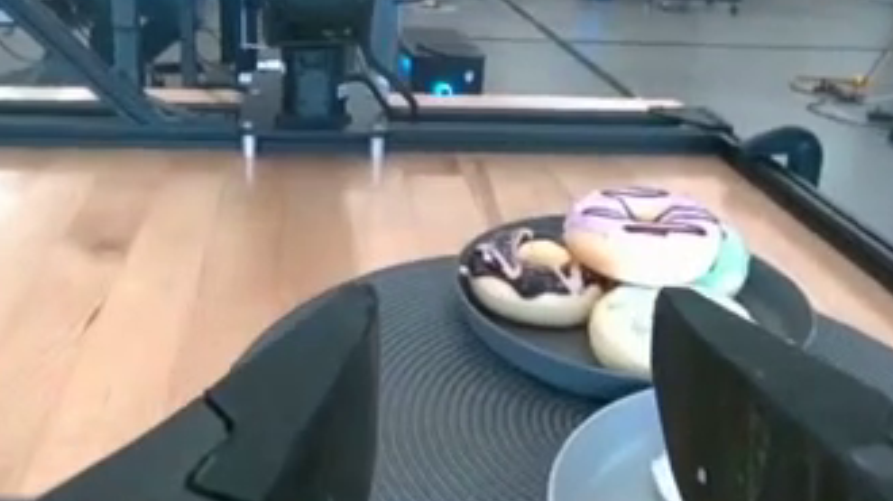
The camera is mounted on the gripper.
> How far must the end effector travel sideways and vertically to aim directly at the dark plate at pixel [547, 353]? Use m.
right by 0.05; down by 0.16
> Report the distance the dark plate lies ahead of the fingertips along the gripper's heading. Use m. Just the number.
0.27
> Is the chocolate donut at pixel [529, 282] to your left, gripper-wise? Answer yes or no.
No.
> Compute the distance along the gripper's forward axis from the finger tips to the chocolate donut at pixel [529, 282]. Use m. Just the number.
0.32
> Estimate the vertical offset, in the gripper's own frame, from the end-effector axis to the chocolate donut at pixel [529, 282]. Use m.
down by 0.15
